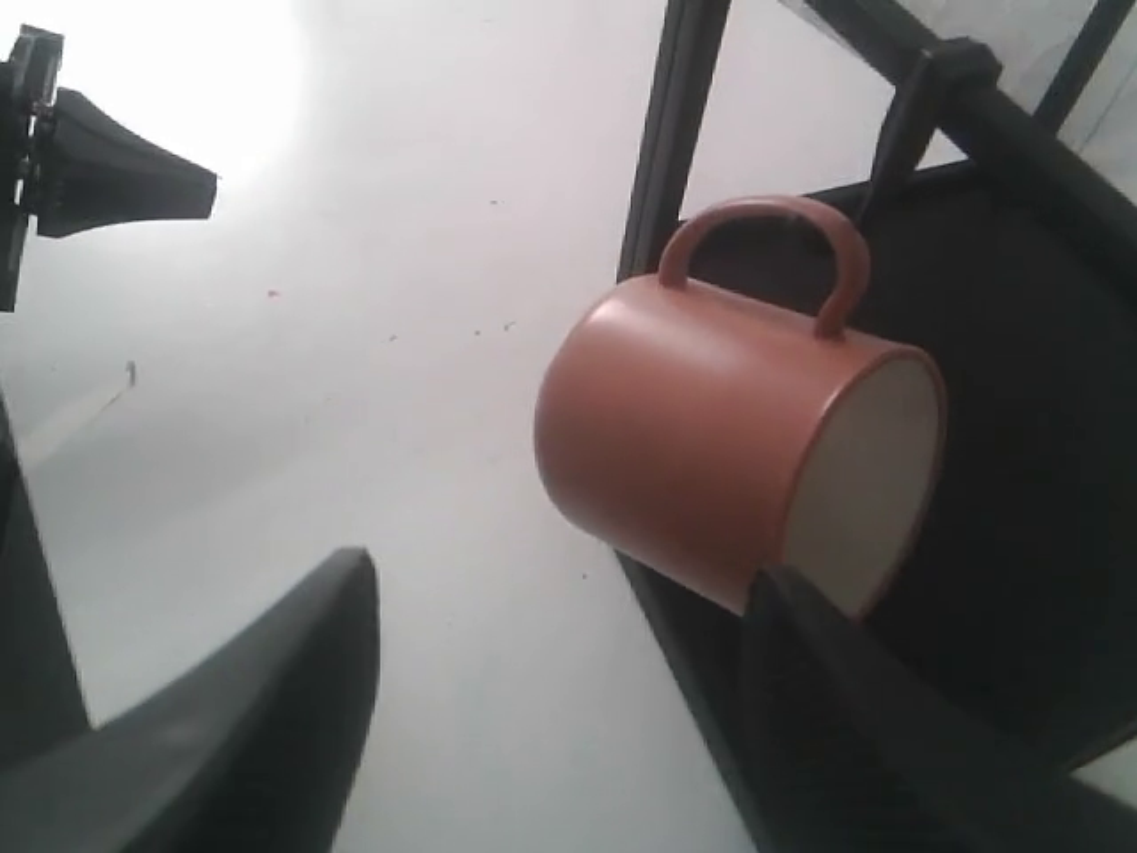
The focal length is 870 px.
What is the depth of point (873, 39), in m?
0.224
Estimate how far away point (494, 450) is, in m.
0.501
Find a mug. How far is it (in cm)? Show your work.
Location: (711, 446)
Opposite edges: (661, 572), (859, 237)
Span in pixels = sqrt((859 - 661)^2 + (572 - 237)^2) = 389 px
Actual span: about 10.1 cm
Depth = focal length * actual span / span in pixels = 870 * 10.1 / 389 = 22.6 cm
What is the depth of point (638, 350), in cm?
23.9
